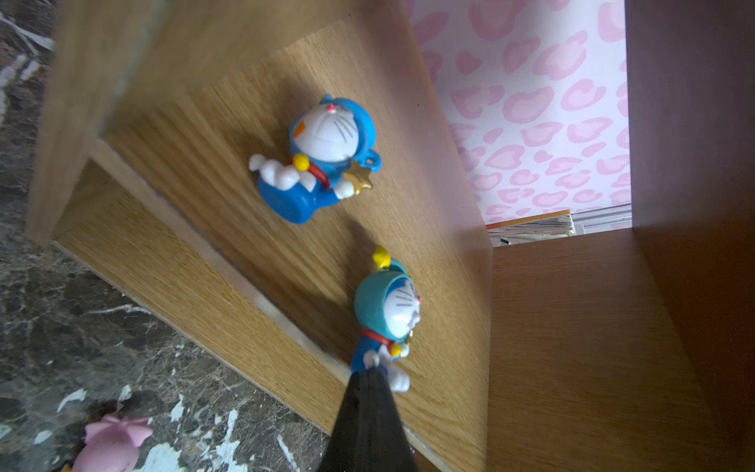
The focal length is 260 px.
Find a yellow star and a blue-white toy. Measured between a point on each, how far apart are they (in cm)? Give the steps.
Yellow star: pixel (358, 174), depth ≈ 8.9 cm
Blue-white toy: pixel (331, 135), depth ≈ 8.7 cm
Offset across the image ≈ 1.5 cm
Depth offset = 8.9 − 8.7 = 0.2 cm
Straight-line distance = √(offset across the image² + depth offset²) = √(1.5² + 0.2²) = 1.5 cm
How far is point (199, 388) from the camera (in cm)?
21.3
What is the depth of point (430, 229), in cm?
20.4
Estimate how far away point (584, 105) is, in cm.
43.1
